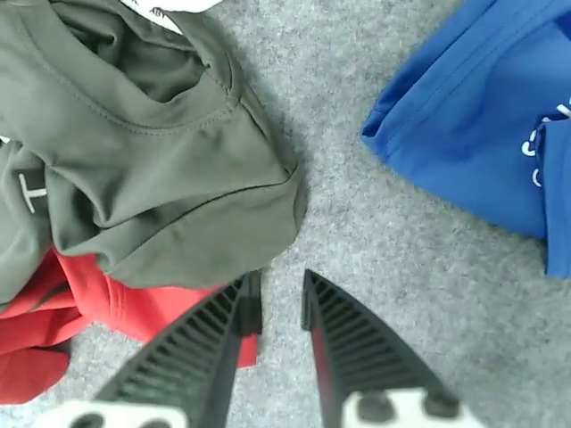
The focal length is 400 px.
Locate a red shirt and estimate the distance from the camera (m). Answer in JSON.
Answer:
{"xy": [53, 331], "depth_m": 0.241}

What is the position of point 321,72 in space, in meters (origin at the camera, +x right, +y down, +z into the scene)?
(0.021, -0.082, 0.232)

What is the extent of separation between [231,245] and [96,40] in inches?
4.95

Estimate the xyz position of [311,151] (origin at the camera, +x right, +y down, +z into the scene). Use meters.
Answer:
(0.016, -0.038, 0.239)

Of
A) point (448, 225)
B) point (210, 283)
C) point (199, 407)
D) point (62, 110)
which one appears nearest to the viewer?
point (199, 407)

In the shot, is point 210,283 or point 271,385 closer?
point 210,283

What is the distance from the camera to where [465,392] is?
260mm

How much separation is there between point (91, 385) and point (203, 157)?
0.599 ft

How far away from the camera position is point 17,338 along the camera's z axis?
215 mm

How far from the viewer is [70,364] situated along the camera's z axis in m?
0.270

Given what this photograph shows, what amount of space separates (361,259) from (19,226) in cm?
18.3

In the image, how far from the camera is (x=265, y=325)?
25.8cm

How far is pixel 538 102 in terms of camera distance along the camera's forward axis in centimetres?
21.5

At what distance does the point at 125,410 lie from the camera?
0.240 feet

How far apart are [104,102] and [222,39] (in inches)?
3.10

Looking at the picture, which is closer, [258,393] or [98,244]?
[98,244]

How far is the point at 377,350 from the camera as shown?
0.093 m

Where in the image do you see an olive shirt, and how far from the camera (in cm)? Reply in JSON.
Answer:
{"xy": [135, 152], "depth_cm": 20.4}

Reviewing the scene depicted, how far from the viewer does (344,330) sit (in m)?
0.102
